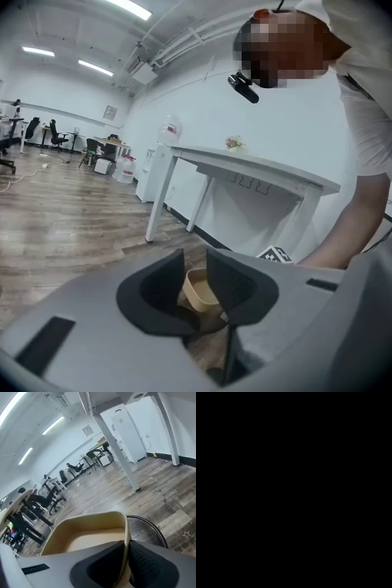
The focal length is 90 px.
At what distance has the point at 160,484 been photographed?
1.865 feet

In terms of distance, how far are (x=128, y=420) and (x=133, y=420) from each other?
0.096 metres

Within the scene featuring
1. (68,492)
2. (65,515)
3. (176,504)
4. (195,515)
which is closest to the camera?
(195,515)

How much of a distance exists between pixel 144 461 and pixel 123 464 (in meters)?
0.808

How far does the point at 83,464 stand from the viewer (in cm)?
544.2

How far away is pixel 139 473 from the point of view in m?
0.953

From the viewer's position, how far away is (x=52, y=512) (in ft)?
8.635

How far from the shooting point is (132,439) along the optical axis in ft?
3.962

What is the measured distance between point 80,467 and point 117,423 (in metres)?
4.496

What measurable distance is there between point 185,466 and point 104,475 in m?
1.604

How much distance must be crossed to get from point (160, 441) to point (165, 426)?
1.028 feet

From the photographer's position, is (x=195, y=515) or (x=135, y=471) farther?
(x=135, y=471)

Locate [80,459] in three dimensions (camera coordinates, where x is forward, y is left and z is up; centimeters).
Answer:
(558.9, 115.3, 196.3)

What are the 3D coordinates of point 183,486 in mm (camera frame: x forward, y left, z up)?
(386, -570, 41)

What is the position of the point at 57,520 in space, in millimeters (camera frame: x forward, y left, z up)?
(1710, 848, -587)

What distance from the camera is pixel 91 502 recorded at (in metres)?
1.217

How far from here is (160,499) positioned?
0.456 m

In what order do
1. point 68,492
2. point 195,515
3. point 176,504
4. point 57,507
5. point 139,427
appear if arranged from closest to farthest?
point 195,515 < point 176,504 < point 139,427 < point 57,507 < point 68,492

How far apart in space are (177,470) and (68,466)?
5.337 meters

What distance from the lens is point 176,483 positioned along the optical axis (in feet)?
1.486

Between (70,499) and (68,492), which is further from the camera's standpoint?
(68,492)

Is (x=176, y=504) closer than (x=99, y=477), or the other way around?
(x=176, y=504)

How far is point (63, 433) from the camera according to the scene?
15.938ft
